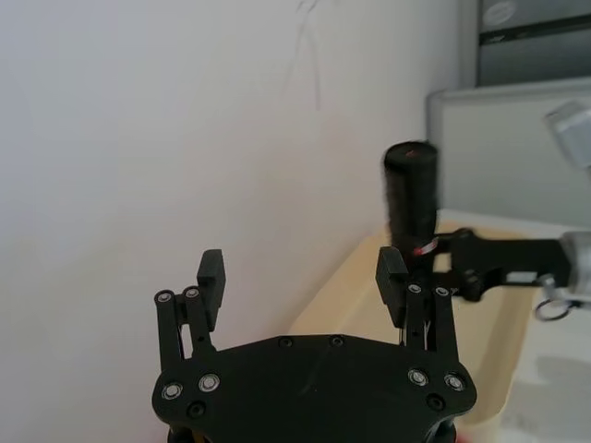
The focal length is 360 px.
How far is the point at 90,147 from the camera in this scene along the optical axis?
295mm

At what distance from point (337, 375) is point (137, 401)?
31.4 centimetres

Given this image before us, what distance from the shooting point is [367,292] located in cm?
64.0

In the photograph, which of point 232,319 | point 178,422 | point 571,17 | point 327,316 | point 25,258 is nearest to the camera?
point 178,422

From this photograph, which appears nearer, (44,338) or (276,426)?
(276,426)

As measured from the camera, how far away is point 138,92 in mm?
320

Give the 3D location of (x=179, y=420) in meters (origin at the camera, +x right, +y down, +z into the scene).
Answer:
(-0.033, 0.056, 0.103)

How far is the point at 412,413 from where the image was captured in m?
0.104

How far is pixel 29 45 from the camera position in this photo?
0.249 m

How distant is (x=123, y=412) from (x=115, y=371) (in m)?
0.043

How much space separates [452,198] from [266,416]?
950mm

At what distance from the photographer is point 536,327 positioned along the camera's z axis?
1.811 ft

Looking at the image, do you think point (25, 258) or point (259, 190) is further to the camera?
point (259, 190)

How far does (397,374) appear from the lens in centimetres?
11.4

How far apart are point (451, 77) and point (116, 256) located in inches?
42.92

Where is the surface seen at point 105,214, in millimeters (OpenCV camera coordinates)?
(-162, -7, 311)

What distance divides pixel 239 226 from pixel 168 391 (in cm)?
33.8

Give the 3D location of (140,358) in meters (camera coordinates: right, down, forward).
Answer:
(-0.149, 0.132, 0.351)

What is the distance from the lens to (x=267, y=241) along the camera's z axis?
0.487 metres

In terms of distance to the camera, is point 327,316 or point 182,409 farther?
point 327,316

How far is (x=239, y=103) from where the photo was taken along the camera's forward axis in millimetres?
408

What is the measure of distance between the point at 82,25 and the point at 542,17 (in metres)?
1.187

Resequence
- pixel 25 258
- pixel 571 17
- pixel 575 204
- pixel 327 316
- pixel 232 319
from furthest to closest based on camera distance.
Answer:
1. pixel 571 17
2. pixel 575 204
3. pixel 327 316
4. pixel 232 319
5. pixel 25 258
